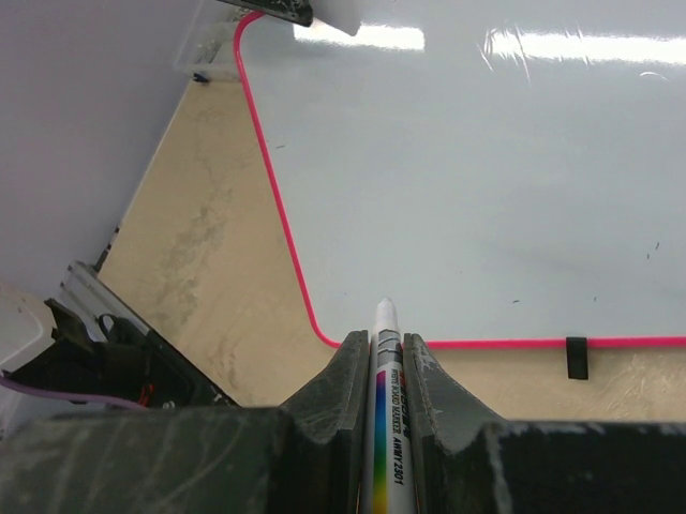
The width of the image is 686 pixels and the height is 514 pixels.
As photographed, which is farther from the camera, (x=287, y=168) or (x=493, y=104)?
(x=287, y=168)

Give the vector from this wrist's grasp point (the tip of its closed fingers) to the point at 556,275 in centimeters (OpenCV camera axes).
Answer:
(12.8, -1.6, 14.9)

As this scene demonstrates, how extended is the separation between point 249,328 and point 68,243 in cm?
42.7

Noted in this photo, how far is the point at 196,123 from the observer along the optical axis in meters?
0.710

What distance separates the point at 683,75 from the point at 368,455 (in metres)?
0.265

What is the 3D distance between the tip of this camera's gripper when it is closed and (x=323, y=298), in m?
0.264

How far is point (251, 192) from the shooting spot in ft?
1.939

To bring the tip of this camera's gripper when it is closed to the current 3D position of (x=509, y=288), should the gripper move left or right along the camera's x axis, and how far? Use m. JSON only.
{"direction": "right", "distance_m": 0.102}

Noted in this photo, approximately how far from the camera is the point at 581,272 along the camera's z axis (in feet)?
0.941

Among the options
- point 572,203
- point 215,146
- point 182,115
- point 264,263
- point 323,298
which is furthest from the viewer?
point 182,115

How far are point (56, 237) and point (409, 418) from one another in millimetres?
814

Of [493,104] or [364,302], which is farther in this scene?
[364,302]

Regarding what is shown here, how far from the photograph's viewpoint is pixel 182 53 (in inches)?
28.65

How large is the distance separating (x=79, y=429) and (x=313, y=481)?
0.073 ft

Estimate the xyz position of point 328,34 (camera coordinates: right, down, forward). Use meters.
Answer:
(-0.009, -0.155, 0.328)

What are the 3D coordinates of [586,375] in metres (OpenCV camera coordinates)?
(0.167, 0.081, 0.300)

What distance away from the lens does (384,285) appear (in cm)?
37.0

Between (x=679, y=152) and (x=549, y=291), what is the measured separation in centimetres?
11.4

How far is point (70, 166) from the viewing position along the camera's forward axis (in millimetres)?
745

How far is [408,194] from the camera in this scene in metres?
0.334

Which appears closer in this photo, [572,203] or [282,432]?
[282,432]

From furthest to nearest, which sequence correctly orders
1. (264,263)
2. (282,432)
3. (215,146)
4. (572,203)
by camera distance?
1. (215,146)
2. (264,263)
3. (572,203)
4. (282,432)

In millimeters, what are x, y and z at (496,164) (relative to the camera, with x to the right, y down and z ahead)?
(100, -60, 295)

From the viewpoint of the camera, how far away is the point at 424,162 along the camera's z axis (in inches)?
12.62

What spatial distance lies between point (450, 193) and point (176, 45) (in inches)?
25.72

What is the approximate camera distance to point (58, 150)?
72.8 centimetres

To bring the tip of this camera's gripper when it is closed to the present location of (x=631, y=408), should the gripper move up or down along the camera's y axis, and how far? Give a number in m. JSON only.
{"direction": "down", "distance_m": 0.074}
